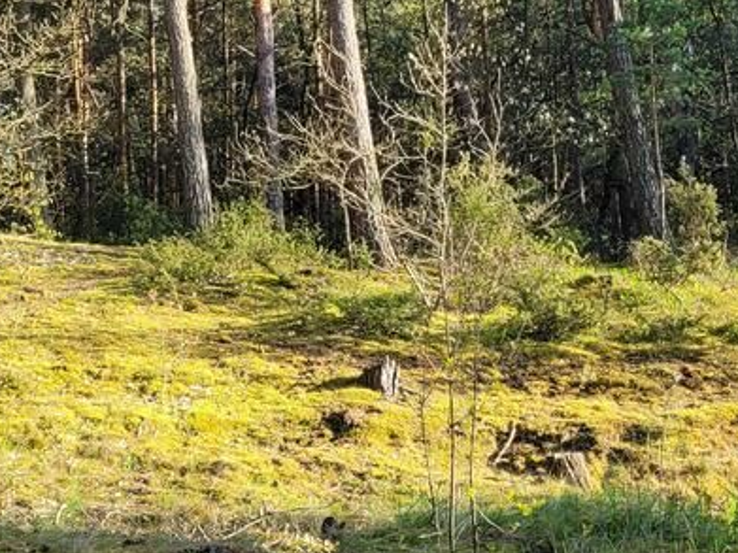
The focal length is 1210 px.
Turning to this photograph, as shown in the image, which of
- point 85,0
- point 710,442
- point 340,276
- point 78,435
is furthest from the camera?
point 85,0

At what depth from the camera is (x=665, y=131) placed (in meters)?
27.2

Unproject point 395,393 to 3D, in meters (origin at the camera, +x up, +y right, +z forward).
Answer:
(-0.88, 0.16, 9.64)

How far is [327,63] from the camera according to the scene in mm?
14274

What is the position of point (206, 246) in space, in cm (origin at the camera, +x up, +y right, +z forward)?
(35, -189, 1403)

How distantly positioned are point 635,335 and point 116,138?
17.9 meters

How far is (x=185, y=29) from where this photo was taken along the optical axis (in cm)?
1628

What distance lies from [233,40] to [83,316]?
18284 millimetres

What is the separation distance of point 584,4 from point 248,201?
15.1m

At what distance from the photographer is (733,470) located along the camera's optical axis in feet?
29.3

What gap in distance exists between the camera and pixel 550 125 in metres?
26.2

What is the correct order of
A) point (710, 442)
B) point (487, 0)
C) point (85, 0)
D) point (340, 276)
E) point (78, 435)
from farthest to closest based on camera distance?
point (487, 0), point (85, 0), point (340, 276), point (710, 442), point (78, 435)

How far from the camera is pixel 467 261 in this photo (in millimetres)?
5411

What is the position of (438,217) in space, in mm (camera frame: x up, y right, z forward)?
(246, 264, 5133)

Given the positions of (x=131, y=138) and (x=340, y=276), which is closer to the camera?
(x=340, y=276)

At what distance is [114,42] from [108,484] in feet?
72.6

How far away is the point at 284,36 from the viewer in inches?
1244

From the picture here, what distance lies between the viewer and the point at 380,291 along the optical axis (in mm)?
12108

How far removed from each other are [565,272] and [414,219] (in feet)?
20.8

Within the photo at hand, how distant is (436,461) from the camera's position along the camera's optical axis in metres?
8.37

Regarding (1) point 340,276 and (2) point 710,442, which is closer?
(2) point 710,442

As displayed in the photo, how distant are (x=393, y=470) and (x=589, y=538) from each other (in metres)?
1.78

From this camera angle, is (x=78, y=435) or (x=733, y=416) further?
(x=733, y=416)
